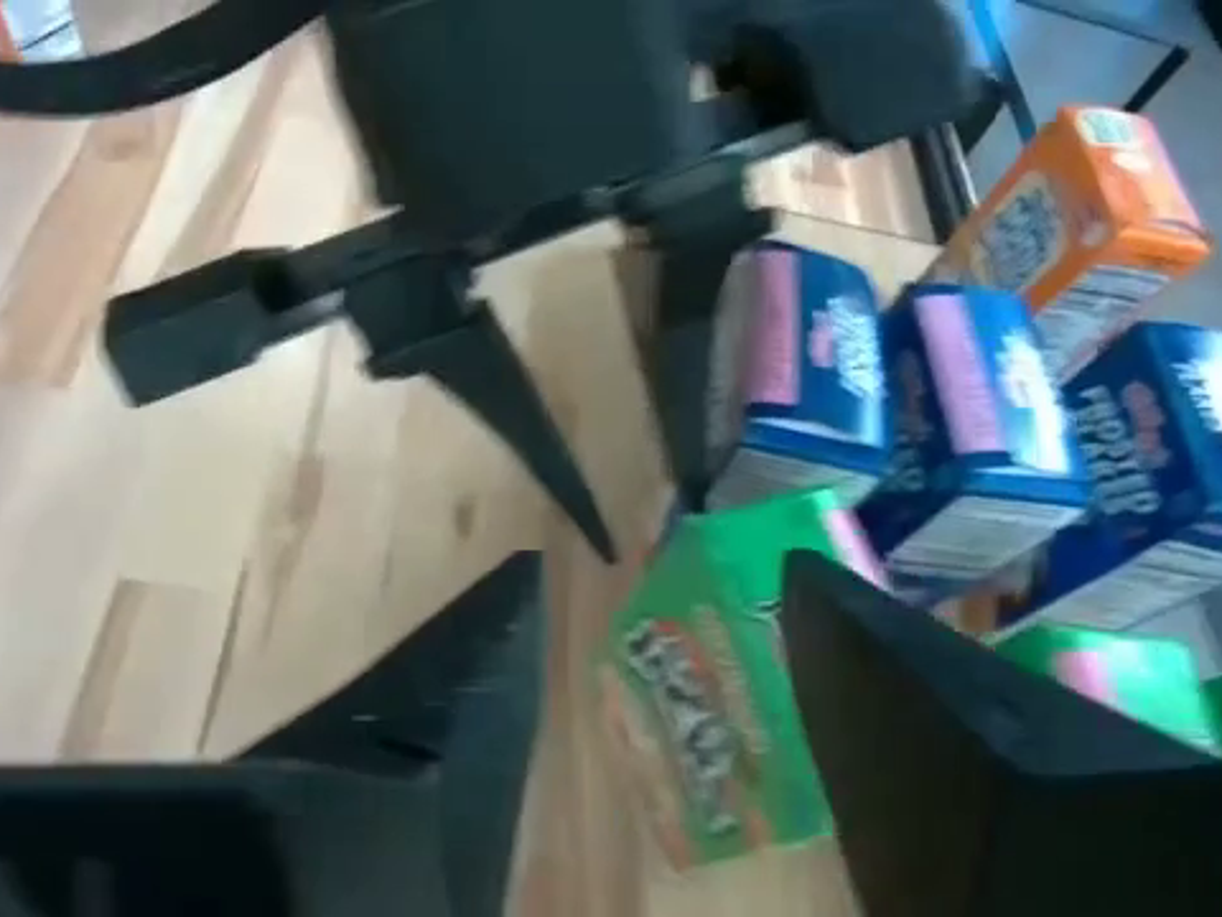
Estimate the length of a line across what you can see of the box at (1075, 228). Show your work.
Physical span ≈ 7.8 cm
Edges: (1008, 173), (1155, 295)
Span in the image = sqrt((1155 - 1008)^2 + (295 - 173)^2) = 191 px
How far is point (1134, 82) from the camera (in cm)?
238.2
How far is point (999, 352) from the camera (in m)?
0.233
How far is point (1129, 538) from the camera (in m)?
0.257
